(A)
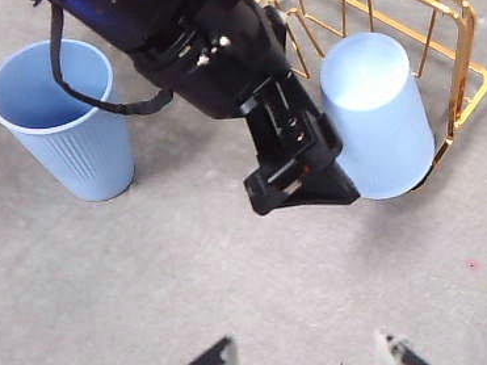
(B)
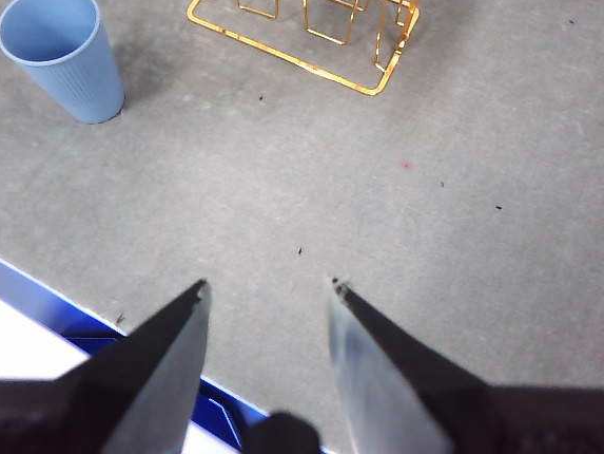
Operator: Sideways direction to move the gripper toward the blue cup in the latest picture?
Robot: left
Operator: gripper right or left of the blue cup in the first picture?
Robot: left
